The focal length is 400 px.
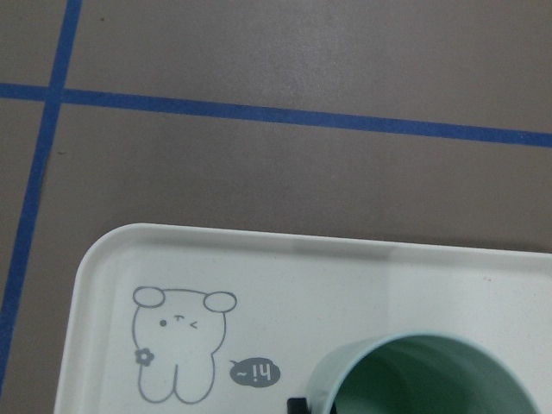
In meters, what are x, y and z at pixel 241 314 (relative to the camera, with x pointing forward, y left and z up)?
(0.233, 0.019, -0.063)

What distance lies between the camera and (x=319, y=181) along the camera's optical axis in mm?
254

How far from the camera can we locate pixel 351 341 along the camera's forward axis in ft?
0.764

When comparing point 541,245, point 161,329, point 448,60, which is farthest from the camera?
point 448,60

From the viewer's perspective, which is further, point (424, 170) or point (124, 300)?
point (424, 170)

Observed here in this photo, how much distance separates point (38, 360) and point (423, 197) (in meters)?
0.249

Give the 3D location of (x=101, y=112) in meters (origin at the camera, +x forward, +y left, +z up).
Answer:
(0.255, 0.111, 0.060)

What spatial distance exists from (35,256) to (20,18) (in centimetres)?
16.0

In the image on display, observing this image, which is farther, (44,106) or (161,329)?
(44,106)

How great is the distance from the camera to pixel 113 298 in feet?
0.755

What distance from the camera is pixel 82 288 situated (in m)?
0.225

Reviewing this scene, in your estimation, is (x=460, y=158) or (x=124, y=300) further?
(x=460, y=158)

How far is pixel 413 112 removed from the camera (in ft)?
0.875

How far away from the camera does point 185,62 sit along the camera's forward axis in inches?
10.43

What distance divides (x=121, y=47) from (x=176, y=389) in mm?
217

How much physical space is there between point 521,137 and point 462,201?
0.207ft

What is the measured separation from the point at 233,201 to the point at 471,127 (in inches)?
6.54

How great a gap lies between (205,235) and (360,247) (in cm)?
9.3

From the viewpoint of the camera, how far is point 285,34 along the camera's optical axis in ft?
0.894

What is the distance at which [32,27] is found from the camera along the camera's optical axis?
0.264 meters

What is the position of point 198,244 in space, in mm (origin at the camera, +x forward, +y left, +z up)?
(239, 45, -23)

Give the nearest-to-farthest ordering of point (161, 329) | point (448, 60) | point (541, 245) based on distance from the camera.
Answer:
point (161, 329) → point (541, 245) → point (448, 60)

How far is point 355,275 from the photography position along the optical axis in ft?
0.788
